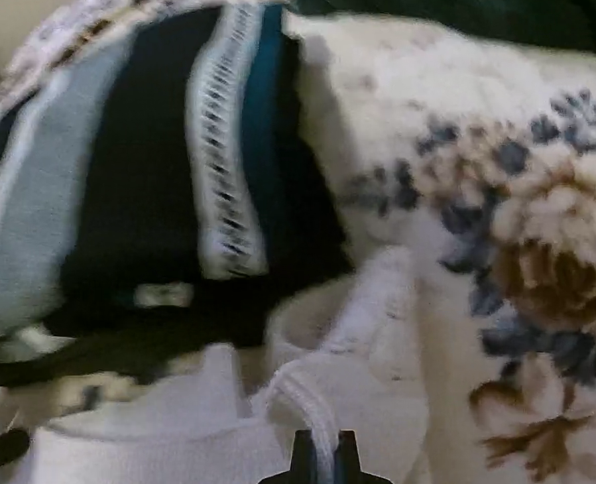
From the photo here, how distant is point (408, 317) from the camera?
0.147 meters

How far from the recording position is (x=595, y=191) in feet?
0.519

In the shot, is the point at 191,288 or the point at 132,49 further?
the point at 132,49

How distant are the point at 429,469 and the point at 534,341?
0.068m

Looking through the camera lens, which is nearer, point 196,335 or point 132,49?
point 196,335

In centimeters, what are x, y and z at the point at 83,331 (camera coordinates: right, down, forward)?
(-11.3, 4.1, 18.9)

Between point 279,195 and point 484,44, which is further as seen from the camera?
point 484,44

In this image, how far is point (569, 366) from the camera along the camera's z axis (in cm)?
13.1

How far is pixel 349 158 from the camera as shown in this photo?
22.5 cm

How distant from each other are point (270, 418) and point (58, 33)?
1.095 metres

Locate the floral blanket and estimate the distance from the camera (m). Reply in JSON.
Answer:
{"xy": [593, 258], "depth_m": 0.146}

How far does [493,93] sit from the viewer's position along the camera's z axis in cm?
21.0

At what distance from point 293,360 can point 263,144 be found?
9.2 centimetres

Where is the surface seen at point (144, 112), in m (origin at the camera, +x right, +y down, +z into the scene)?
(-0.082, -0.073, 0.204)

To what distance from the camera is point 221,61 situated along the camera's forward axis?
0.207m

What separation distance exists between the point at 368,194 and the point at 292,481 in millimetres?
152

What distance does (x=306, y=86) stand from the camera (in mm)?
272

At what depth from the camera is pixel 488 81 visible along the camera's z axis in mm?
216
